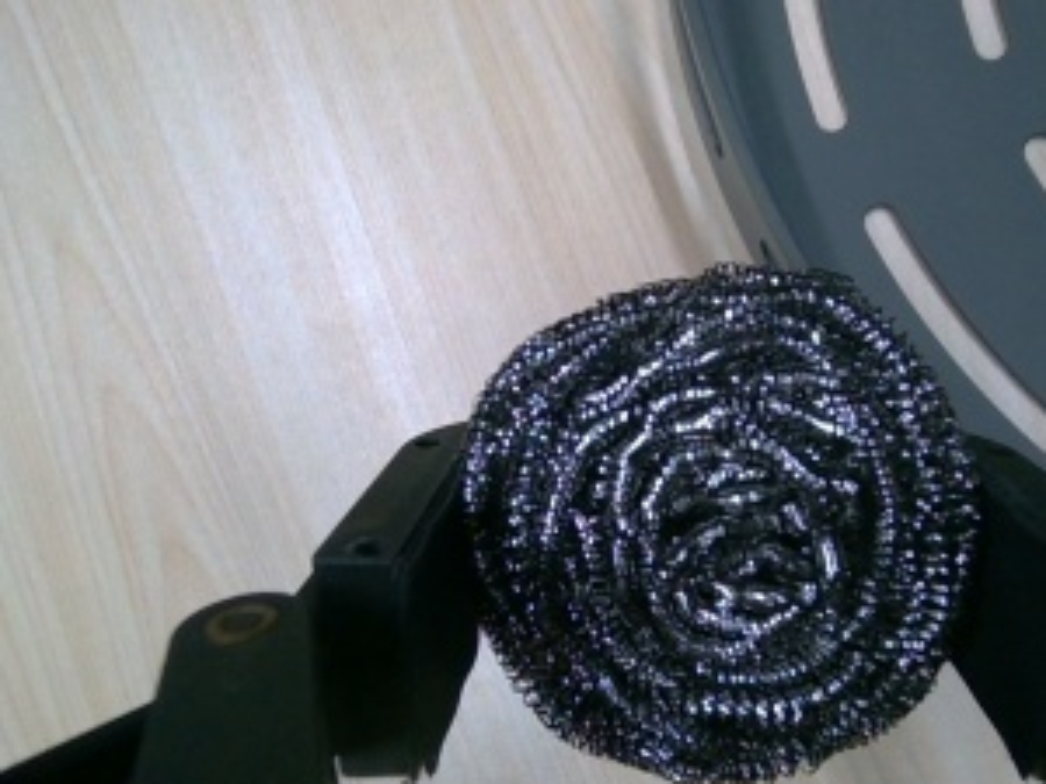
In the real world, how wide is the round steel-wool scourer?
[A] 13.8 cm [B] 24.0 cm [C] 4.5 cm [D] 7.9 cm
C

